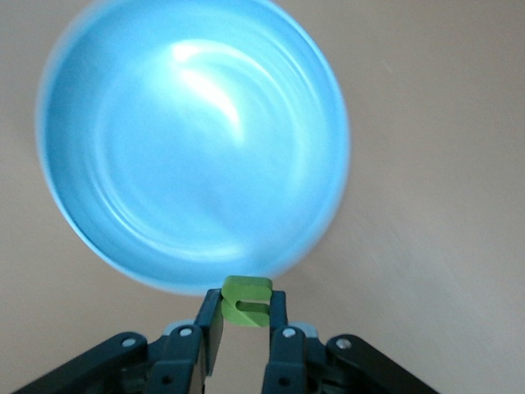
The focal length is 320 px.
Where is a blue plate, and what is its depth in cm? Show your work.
Location: (192, 123)
Edge pixels: (38, 146), (349, 146)
Apparent span = 349 - 38 = 311 px
Real span: about 20.0 cm
Distance = focal length * real span / apparent span = 320 * 20.0 / 311 = 20.6 cm
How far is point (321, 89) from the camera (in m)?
0.201
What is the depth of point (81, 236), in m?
0.213
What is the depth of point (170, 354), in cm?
10.2
